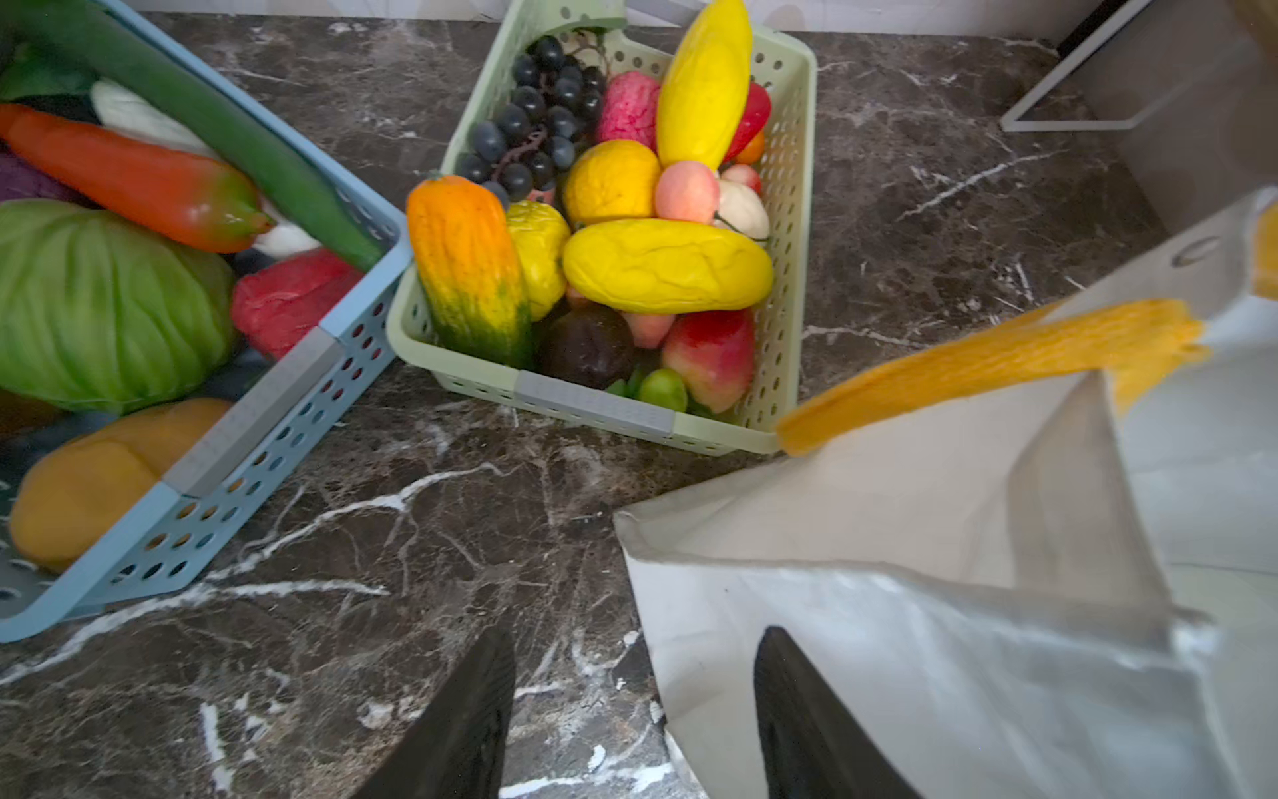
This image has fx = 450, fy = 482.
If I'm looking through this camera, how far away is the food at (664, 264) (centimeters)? 24.1 cm from the camera.
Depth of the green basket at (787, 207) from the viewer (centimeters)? Roughly 30.3 cm.
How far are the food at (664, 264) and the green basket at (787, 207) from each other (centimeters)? Around 12.0 cm, point to point.
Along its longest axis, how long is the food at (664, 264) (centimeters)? Best guess, 11.9 cm.
